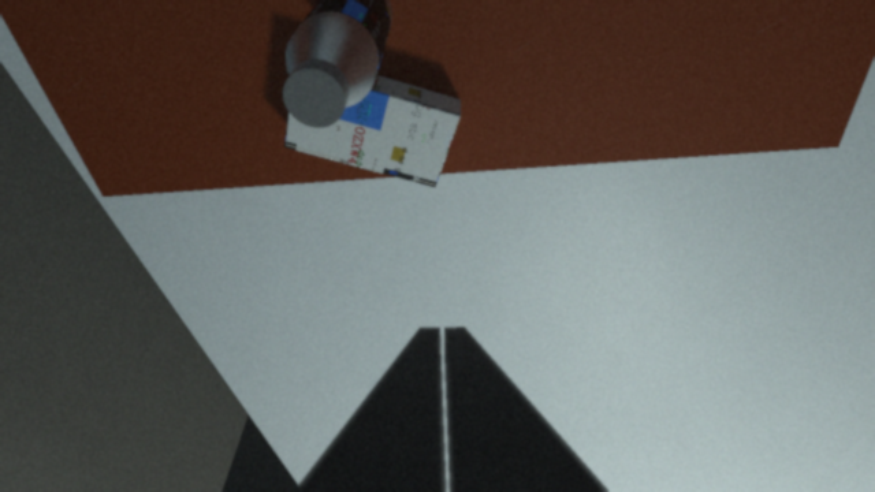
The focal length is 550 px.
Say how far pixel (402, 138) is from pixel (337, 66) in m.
0.134 m
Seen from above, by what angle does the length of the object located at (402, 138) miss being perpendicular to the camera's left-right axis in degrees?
75°
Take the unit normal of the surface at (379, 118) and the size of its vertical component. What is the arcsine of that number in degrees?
90°
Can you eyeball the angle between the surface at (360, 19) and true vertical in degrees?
0°
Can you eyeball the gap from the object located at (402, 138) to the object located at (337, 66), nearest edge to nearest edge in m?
0.013 m
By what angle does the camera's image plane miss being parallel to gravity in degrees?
52°
